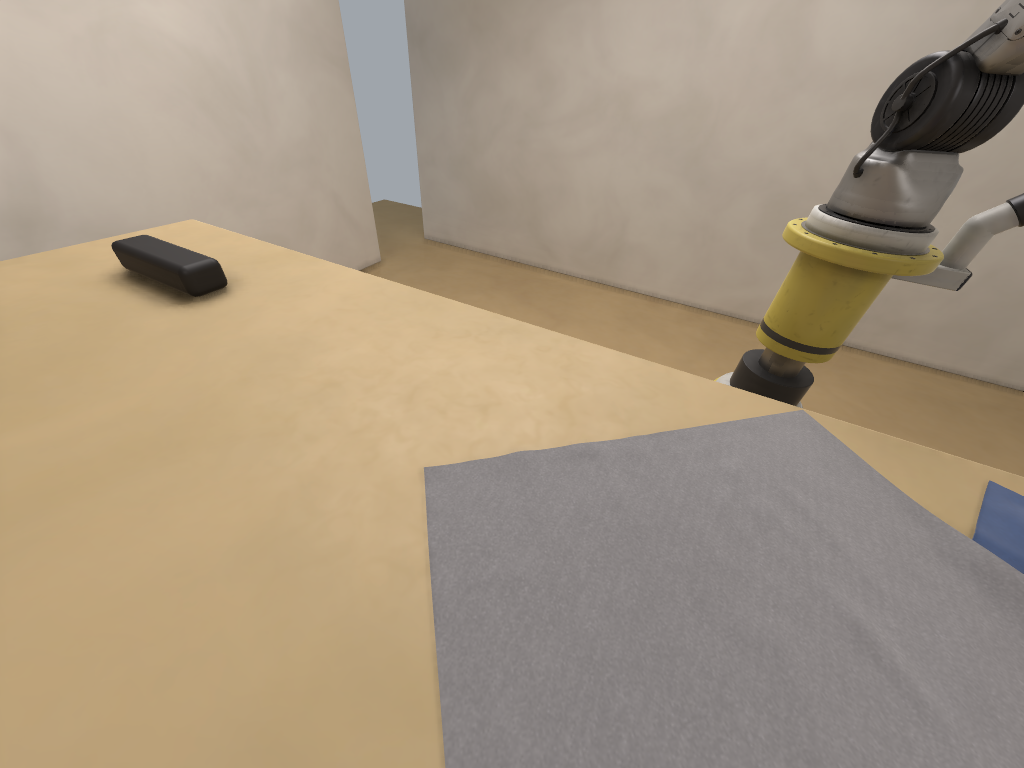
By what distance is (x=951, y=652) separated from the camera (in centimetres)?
26.3

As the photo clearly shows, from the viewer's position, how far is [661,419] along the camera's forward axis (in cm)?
43.4

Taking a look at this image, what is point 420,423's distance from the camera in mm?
406

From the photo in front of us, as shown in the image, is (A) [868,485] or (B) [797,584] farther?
(A) [868,485]

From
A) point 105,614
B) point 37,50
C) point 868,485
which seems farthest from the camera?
point 37,50

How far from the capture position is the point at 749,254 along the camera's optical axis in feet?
6.531

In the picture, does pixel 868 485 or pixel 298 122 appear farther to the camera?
pixel 298 122

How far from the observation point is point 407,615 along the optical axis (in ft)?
0.862

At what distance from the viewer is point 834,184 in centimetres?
169.6

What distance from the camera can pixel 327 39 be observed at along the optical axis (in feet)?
5.743

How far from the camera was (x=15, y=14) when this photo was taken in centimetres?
101.8

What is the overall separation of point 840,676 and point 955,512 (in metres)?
0.244

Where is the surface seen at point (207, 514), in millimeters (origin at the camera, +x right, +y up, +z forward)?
(-253, -109, 311)

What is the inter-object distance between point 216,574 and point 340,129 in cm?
233.1

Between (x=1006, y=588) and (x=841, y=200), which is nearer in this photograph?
(x=1006, y=588)

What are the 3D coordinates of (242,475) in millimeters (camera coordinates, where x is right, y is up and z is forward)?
(-246, -84, 342)

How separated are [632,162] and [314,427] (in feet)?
7.224

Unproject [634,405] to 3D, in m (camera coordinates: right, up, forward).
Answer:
(0.147, -0.026, 0.450)

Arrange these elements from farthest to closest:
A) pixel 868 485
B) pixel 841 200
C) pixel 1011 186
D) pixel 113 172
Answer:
pixel 1011 186, pixel 113 172, pixel 841 200, pixel 868 485

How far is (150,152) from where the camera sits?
134.5 cm

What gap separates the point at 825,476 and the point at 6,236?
2.058m

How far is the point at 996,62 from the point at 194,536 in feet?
2.755

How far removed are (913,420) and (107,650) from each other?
7.767 ft
